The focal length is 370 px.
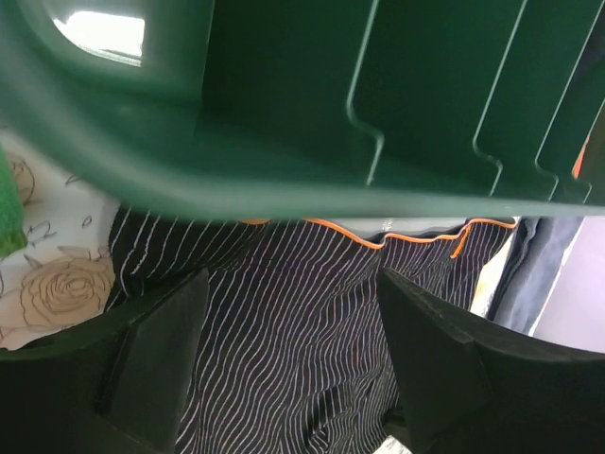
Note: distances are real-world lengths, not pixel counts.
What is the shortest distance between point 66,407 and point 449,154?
4.65 inches

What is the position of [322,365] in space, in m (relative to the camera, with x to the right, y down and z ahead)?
(0.018, 0.086, 0.237)

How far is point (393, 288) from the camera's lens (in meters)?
0.12

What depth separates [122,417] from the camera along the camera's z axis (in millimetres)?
78

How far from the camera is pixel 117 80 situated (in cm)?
10.5

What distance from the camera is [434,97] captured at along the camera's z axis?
123mm

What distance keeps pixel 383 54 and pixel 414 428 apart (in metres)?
0.13

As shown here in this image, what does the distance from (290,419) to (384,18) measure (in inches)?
9.03

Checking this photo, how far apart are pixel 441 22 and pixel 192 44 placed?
0.265 feet

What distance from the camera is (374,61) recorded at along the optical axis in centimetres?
14.0

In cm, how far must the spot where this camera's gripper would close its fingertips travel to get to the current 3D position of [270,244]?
2.8

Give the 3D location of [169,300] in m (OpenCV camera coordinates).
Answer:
(-0.036, 0.020, 0.106)

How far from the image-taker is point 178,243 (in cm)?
13.9

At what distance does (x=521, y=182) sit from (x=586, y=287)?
62.2 centimetres

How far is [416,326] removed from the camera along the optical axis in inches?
4.03

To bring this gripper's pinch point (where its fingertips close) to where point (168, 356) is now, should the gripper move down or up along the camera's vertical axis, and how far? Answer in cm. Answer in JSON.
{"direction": "down", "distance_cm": 1.8}

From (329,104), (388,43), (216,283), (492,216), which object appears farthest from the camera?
(216,283)

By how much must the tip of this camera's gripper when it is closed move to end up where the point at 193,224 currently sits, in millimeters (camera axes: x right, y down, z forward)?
(-37, -20, -9)

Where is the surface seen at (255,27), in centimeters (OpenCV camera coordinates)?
(-1.0, -5.4, 9.8)

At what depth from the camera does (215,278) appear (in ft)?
0.53

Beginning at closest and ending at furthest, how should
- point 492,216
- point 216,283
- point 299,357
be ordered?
point 492,216 < point 216,283 < point 299,357

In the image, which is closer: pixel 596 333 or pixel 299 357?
pixel 299 357

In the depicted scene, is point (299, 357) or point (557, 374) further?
point (299, 357)

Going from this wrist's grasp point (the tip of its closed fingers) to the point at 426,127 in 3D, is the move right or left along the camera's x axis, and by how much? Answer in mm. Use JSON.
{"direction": "right", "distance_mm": 46}

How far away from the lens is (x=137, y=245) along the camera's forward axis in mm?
129

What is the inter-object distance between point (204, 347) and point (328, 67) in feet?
0.45

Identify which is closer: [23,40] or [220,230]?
[23,40]
